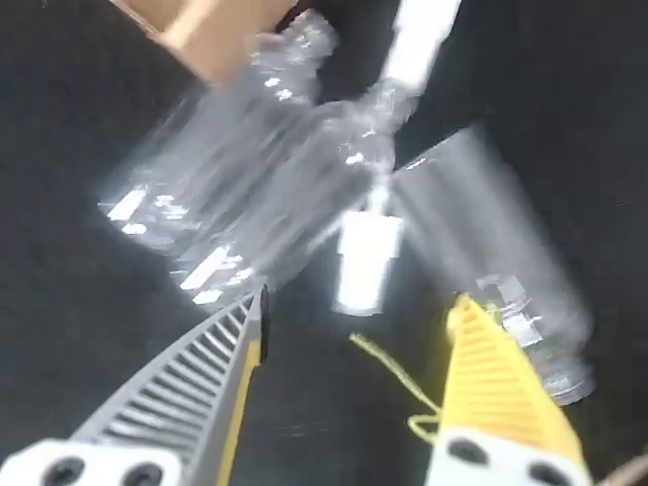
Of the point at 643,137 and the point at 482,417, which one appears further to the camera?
the point at 643,137

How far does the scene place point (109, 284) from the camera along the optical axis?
23.4 centimetres

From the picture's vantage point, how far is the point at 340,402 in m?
0.216

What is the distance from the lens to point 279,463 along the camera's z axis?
219mm

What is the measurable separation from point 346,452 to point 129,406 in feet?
0.502

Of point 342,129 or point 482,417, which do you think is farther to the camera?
point 342,129

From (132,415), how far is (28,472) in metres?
0.020

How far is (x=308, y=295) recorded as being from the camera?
0.720 ft

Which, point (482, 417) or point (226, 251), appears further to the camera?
point (226, 251)

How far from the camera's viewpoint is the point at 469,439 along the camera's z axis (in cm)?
7.7

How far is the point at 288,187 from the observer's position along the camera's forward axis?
8.42 inches

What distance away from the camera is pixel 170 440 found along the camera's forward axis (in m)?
0.082

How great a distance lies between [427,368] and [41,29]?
264 mm

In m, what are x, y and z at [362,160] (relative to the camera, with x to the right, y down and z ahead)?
(0.023, -0.035, 0.209)

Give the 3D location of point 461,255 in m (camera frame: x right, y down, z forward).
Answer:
(0.065, 0.008, 0.203)

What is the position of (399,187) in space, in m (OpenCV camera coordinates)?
(0.039, -0.022, 0.209)

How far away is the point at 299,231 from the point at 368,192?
36mm

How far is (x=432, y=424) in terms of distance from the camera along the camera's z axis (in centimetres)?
21.2

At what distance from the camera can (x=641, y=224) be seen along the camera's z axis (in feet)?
0.660

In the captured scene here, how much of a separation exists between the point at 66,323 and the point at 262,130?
5.57 inches

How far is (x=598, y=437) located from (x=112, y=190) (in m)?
0.256
